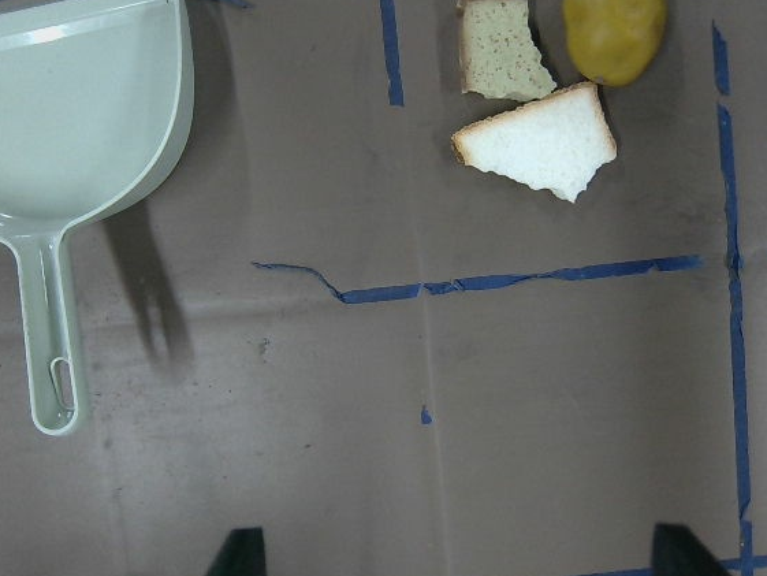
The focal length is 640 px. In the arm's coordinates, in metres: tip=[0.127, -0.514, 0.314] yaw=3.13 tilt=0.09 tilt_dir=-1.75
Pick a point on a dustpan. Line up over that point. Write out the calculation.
Dustpan: at (82, 80)
Where the gripper would land: (420, 377)
Offset right in the picture ≈ -0.237 m
Offset up in the picture ≈ 0.222 m
Picture right, in the arm's axes = (cos(yaw), sin(yaw)) = (cos(3.13), sin(3.13)) = (-1.000, 0.012)
Picture up, in the arm's axes = (-sin(yaw), cos(yaw)) = (-0.012, -1.000)
Move = offset right · picture right + offset up · picture up = -0.237 · (-1.000, 0.012) + 0.222 · (-0.012, -1.000) = (0.234, -0.225) m
New position = tip + move = (0.127, -0.514) + (0.234, -0.225) = (0.361, -0.739) m
Distance to move = √(0.234² + (-0.225)²) = 0.325 m
Lined up already (within 0.02 m)? 0.325 ≥ 0.02, so no
